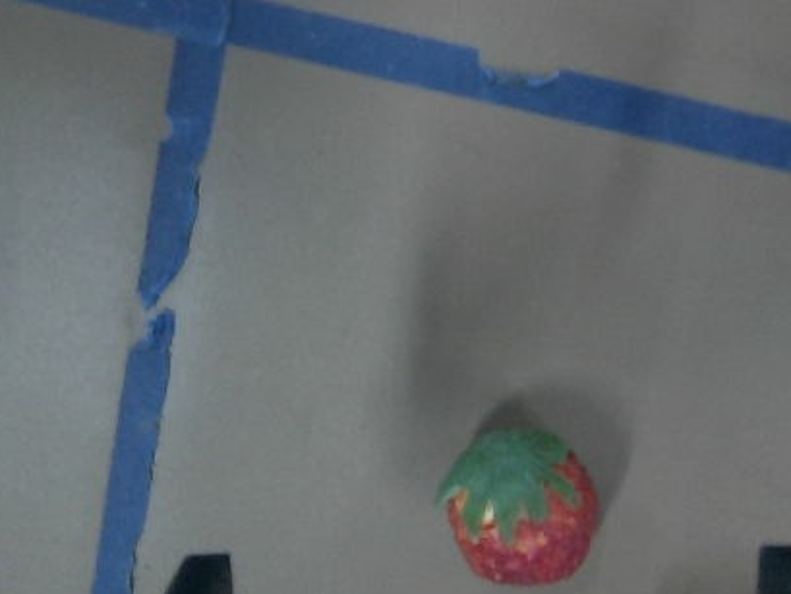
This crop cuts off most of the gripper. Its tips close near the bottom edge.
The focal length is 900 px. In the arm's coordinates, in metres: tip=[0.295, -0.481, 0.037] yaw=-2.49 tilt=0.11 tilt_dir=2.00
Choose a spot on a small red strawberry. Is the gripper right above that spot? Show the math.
Small red strawberry: at (517, 494)
Going straight down, the gripper lands at: (486, 521)
Offset right in the picture ≈ 0.006 m
Offset up in the picture ≈ 0.005 m
Picture right, in the arm's axes = (cos(yaw), sin(yaw)) = (cos(-2.49), sin(-2.49)) = (-0.795, -0.606)
Picture up, in the arm's axes = (-sin(yaw), cos(yaw)) = (0.606, -0.795)
Move = offset right × picture right + offset up × picture up = 0.006 × (-0.795, -0.606) + 0.005 × (0.606, -0.795) = (-0.002, -0.008) m
Target = tip + move = (0.295, -0.481) + (-0.002, -0.008) = (0.293, -0.489) m
Distance to move = √((-0.002)² + (-0.008)²) = 0.008 m
Lined up (within 0.02 m)? 0.008 < 0.02, so yes
